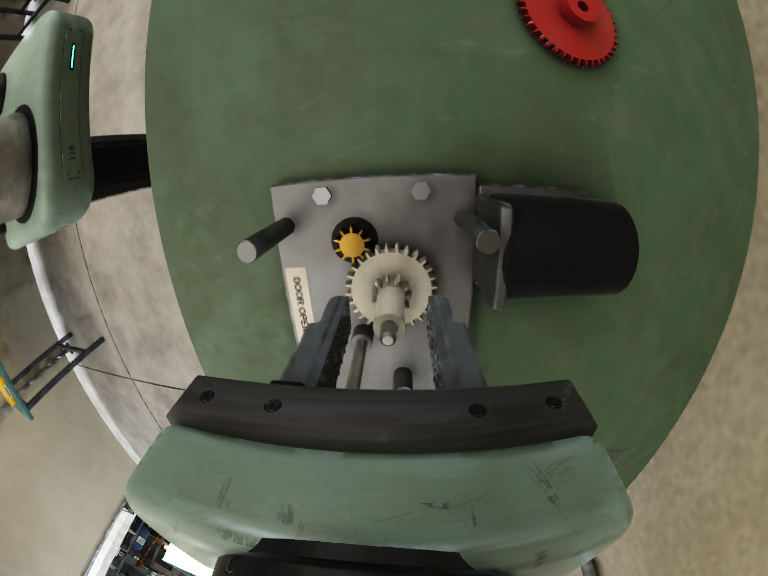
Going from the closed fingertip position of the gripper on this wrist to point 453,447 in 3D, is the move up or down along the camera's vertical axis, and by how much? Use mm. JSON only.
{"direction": "down", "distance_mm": 21}

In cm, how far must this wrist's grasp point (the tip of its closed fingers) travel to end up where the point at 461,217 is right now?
6.7

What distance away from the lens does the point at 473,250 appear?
7.50 inches

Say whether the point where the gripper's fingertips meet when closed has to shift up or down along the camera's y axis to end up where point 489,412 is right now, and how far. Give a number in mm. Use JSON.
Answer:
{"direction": "down", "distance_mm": 17}

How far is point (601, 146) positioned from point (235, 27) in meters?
0.275

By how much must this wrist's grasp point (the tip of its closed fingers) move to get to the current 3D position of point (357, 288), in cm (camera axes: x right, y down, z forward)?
(-1.9, -1.3, 2.8)

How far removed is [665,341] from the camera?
225 mm

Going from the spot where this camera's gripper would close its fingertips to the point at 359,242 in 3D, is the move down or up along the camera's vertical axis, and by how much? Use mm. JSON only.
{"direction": "up", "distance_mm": 40}

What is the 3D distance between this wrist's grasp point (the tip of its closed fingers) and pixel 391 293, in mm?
12

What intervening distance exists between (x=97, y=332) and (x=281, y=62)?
2271mm

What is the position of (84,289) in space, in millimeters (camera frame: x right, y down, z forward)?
(-1891, 9, 1254)

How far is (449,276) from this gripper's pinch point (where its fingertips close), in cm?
5.8

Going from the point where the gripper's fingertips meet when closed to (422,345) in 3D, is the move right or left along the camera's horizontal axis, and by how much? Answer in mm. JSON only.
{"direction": "right", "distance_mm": 26}

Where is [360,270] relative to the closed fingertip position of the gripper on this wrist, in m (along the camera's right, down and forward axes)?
(-0.017, -0.024, 0.023)

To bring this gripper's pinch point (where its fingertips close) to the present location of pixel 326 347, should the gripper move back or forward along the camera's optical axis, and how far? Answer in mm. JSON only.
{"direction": "back", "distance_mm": 47}

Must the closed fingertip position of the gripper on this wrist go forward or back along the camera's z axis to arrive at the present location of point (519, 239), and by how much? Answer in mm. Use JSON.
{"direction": "back", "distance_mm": 28}

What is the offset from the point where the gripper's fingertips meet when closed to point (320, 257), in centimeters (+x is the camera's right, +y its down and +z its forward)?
(-4.4, -3.3, 3.4)

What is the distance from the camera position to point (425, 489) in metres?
0.047

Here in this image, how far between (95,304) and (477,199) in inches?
85.68

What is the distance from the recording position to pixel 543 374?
0.793 ft
